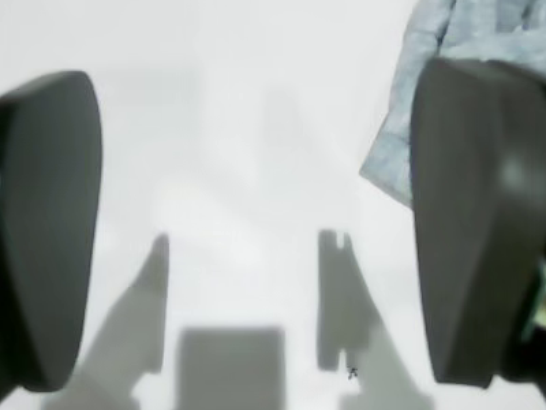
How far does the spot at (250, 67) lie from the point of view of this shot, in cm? 26.5 cm
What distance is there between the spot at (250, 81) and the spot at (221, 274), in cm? 6.9 cm
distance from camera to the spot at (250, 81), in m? 0.265 m
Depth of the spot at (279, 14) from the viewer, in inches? 10.6 in
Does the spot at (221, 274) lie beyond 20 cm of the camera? yep
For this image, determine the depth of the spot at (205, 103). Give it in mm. 264 mm
